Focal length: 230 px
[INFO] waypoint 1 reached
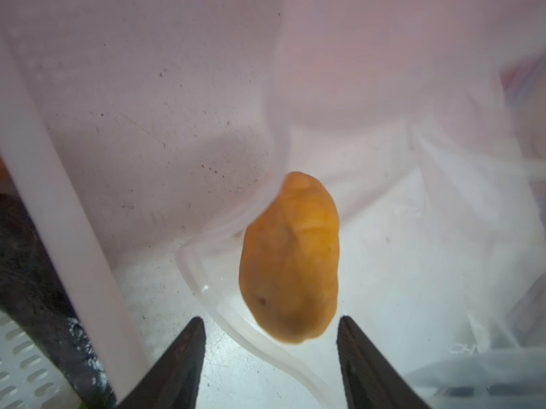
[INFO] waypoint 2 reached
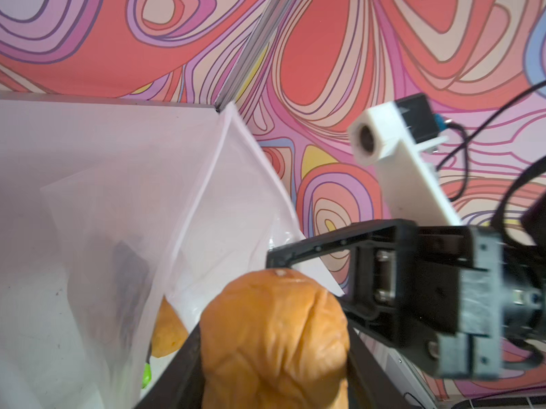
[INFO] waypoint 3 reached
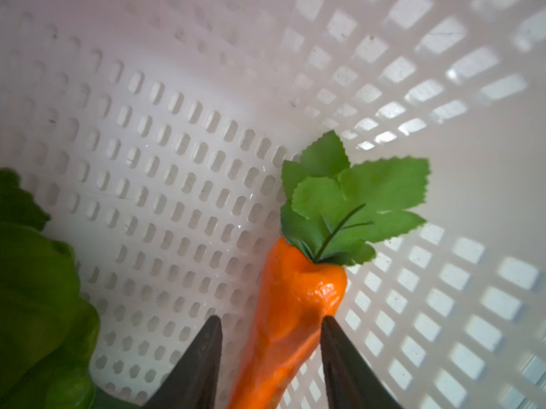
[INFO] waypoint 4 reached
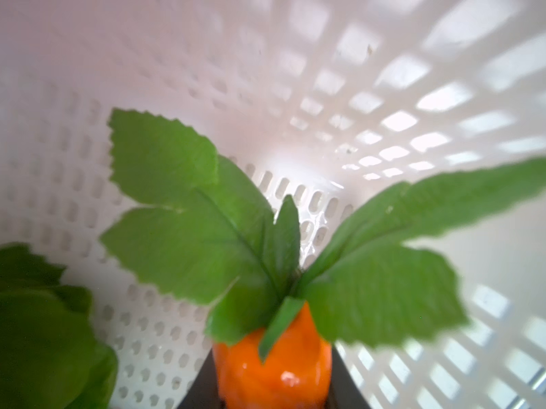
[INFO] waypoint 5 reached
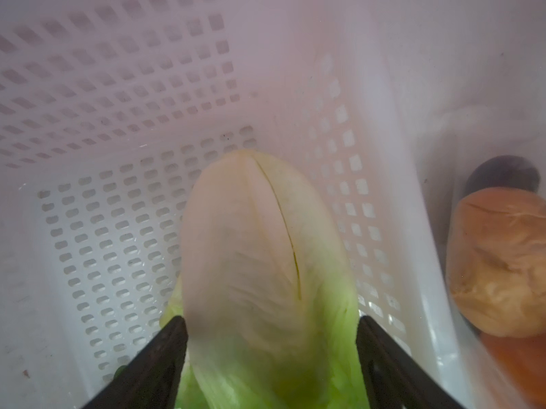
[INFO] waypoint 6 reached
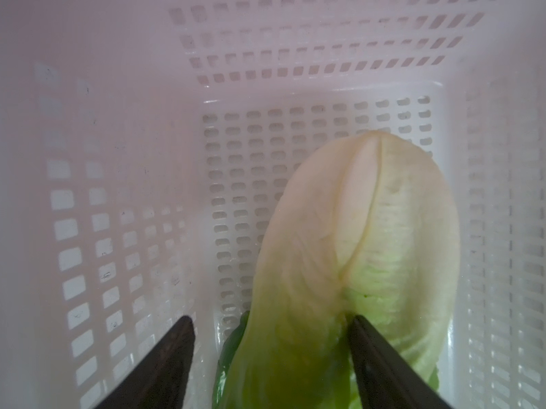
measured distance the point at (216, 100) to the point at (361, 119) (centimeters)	10.7
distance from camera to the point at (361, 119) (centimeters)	16.9
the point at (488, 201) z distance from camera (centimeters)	15.0
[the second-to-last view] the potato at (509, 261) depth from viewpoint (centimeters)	13.1
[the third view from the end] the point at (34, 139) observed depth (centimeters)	10.3
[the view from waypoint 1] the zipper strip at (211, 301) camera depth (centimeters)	19.1
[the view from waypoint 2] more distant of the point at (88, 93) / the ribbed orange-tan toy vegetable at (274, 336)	point at (88, 93)
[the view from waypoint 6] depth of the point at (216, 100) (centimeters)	16.4
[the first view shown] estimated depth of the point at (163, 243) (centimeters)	18.0
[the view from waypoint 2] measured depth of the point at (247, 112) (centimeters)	71.7
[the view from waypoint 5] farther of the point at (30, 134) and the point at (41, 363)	point at (41, 363)
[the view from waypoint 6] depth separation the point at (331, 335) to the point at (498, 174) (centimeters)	5.4
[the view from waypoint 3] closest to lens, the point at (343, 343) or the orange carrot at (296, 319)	point at (343, 343)
